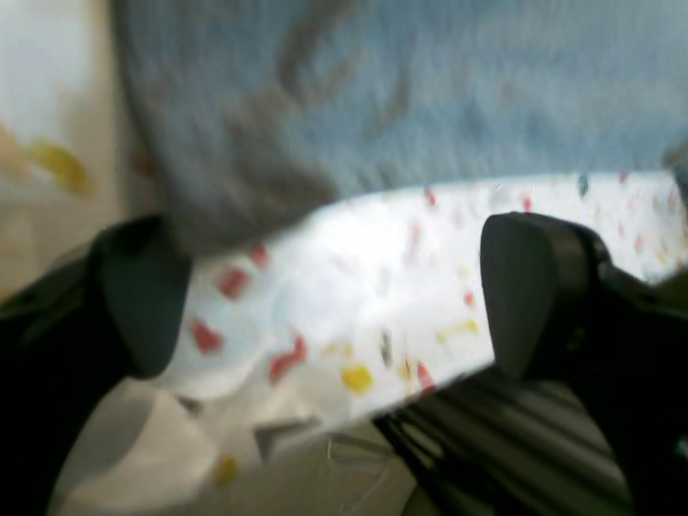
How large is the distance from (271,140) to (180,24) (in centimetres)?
3.8

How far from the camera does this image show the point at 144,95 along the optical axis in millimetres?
103

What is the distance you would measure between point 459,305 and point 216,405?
0.119m

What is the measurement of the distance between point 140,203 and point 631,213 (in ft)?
1.072

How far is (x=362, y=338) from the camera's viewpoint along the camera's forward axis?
16.0 centimetres

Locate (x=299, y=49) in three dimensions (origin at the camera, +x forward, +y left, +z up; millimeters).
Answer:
(124, 14, 66)

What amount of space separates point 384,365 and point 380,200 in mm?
69

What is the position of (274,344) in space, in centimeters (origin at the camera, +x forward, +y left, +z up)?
(13.8, 2.5, -3.1)

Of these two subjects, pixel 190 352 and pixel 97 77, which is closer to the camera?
pixel 97 77

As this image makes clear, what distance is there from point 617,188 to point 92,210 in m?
0.313

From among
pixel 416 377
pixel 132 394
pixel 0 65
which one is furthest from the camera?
pixel 416 377

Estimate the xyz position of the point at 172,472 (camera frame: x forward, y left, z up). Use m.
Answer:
(0.114, 0.051, -0.064)

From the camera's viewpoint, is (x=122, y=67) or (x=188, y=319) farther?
(x=188, y=319)

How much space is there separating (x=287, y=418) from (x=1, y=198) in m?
0.104

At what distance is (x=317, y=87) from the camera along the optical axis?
12.8 cm

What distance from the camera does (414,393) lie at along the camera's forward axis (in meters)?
0.171

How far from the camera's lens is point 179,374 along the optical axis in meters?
0.121

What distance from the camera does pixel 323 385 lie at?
0.482 feet

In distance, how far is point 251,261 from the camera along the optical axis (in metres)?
0.131

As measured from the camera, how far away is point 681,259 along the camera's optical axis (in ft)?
1.130

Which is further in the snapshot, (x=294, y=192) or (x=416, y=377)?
(x=416, y=377)

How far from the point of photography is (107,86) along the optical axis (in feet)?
0.327

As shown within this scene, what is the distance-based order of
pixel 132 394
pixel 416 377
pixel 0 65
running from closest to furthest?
pixel 0 65 → pixel 132 394 → pixel 416 377
